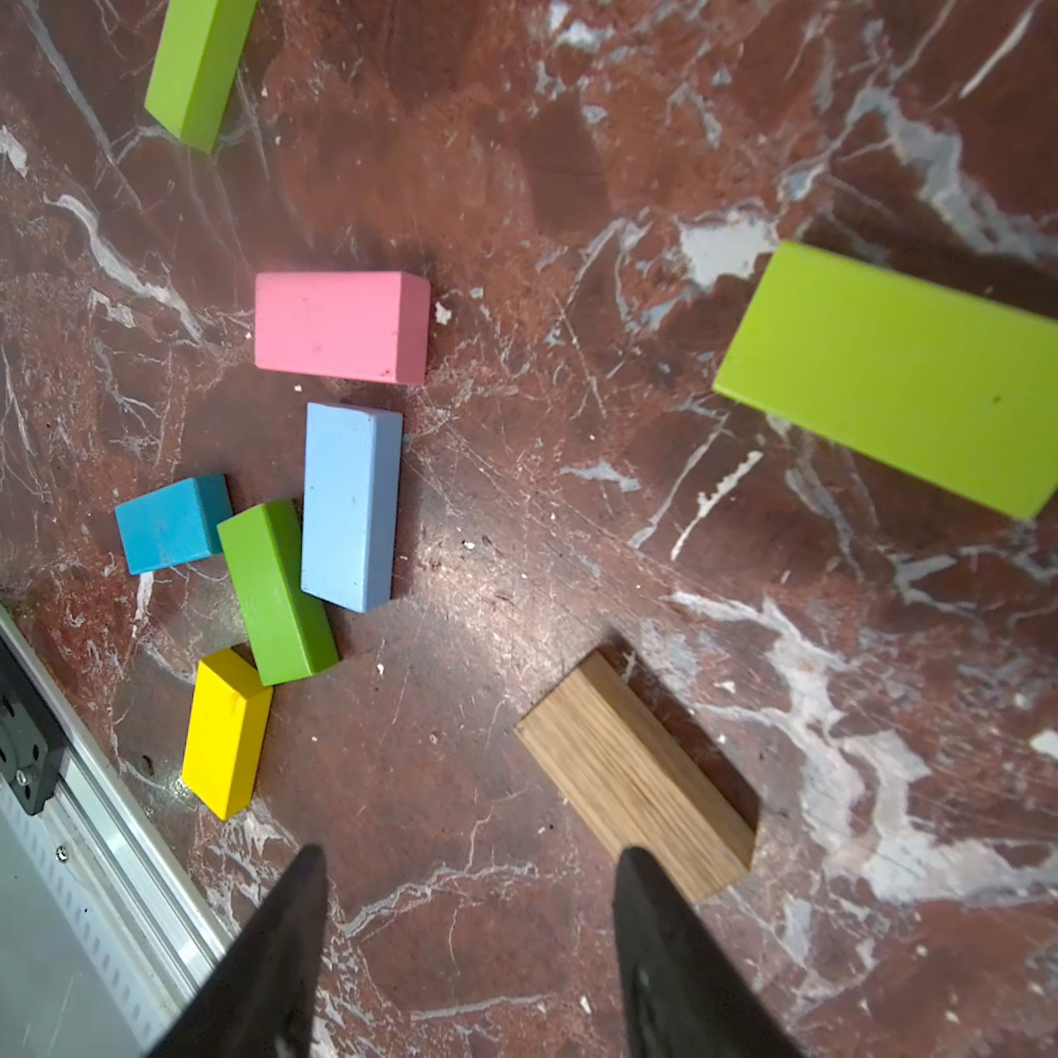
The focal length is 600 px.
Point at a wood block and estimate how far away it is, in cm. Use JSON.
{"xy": [638, 790], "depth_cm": 15.3}
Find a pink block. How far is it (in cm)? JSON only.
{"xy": [343, 325], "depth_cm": 18.1}
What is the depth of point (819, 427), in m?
0.121
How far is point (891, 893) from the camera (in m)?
0.140
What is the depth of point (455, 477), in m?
0.186
